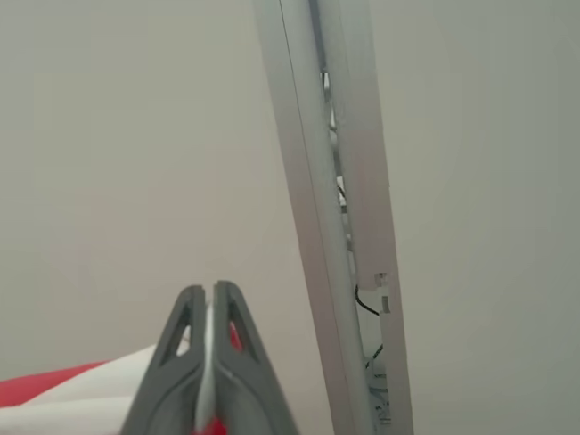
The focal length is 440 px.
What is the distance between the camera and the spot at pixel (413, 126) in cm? 31.8 cm
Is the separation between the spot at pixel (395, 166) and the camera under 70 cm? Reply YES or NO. YES
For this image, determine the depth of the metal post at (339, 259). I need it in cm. 36.0 cm
